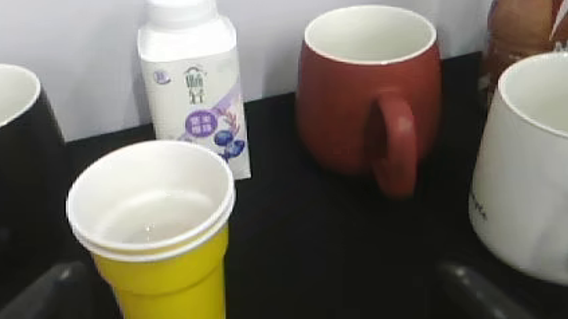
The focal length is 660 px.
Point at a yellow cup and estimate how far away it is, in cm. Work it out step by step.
Position in the image: (149, 208)
Endpoints: (89, 249), (224, 249)
Size in pixels = 224 − 89 = 135 px
True size ≈ 5.6 cm
Depth = focal length × true size ÷ size in pixels = 660 × 5.6 ÷ 135 = 27.4 cm
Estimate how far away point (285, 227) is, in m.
0.365
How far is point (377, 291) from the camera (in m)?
0.322
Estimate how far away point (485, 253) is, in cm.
33.6
